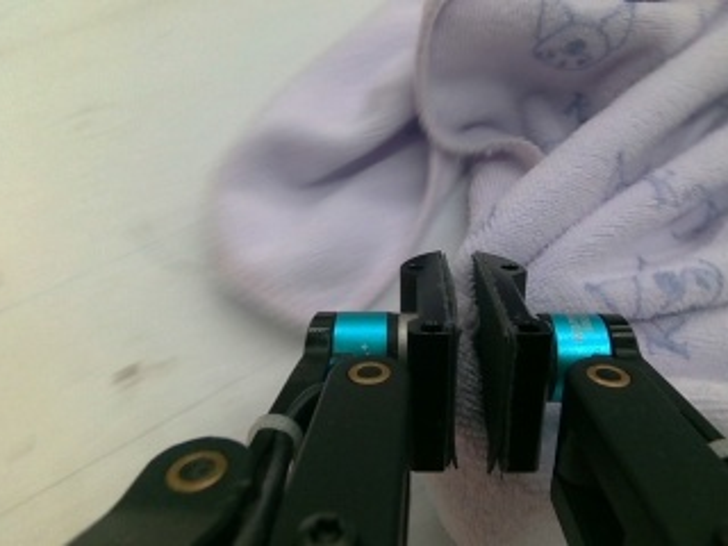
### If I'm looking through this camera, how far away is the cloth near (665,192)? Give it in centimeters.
About 10.7 centimetres

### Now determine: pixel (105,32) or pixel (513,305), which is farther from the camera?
Pixel (105,32)

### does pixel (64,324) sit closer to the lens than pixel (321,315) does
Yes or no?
No

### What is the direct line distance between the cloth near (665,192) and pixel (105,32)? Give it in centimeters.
About 24.2 centimetres

